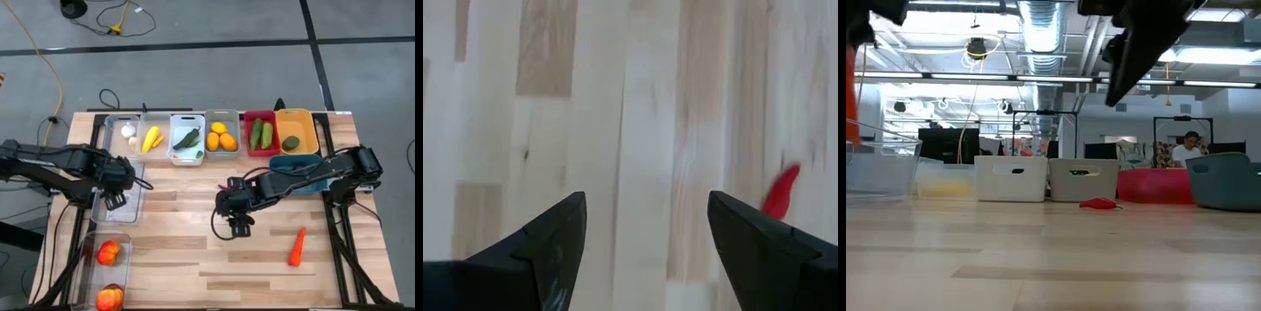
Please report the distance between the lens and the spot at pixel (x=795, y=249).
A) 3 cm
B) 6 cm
B
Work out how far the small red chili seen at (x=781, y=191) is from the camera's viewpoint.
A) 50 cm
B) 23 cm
B
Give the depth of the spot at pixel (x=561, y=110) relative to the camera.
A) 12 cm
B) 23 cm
B
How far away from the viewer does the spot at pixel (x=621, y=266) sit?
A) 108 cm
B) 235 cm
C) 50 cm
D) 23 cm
D
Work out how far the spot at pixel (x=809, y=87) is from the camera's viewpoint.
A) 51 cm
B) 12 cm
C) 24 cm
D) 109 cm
C
